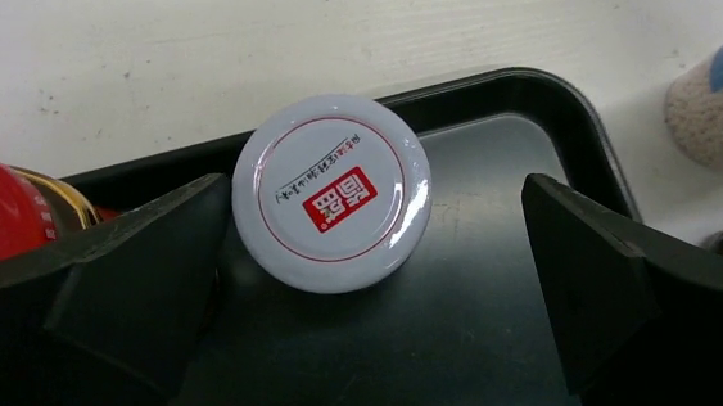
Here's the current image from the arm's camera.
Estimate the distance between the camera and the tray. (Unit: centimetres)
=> approximately 24.4cm
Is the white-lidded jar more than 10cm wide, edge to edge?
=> no
